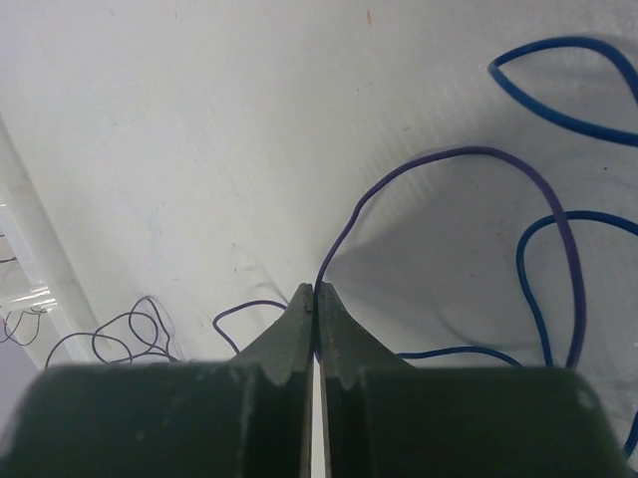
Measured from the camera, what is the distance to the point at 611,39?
70 mm

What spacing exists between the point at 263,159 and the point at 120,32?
0.11 m

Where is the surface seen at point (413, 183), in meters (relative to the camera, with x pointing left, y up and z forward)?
(-0.027, 0.017, 0.111)

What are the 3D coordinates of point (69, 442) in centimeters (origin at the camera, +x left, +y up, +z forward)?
(2.0, -1.5, 3.0)

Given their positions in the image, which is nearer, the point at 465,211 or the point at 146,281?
the point at 465,211

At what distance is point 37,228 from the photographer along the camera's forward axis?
0.45 m

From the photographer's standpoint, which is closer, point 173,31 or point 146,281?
point 173,31

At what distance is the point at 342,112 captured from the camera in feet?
0.38

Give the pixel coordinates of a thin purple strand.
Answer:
(449, 155)

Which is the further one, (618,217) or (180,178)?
(180,178)

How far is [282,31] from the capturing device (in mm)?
119

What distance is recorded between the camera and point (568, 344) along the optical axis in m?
0.10

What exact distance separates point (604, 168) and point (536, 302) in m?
0.04

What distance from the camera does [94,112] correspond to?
0.24 meters

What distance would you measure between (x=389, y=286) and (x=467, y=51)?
0.247ft

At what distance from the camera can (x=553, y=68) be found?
78mm

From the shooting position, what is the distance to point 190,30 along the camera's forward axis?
0.489ft

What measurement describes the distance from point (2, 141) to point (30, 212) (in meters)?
0.08
